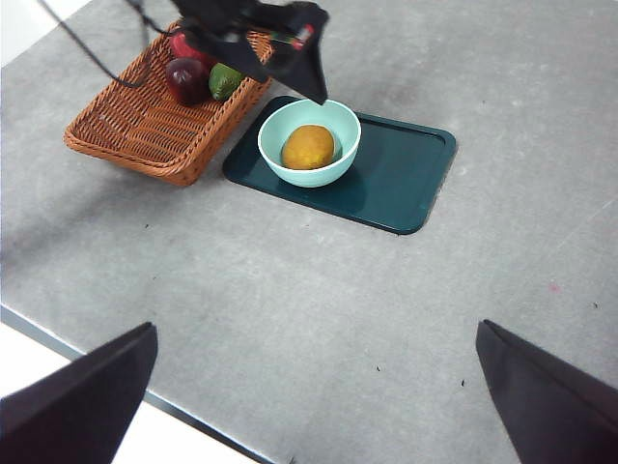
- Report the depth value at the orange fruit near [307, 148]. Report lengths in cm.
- 50cm
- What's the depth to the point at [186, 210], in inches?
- 21in
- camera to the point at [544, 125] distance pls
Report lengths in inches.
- 21in
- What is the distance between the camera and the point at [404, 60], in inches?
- 26in
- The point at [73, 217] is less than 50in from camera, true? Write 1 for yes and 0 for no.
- 1
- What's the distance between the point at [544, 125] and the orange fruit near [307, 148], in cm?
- 30cm
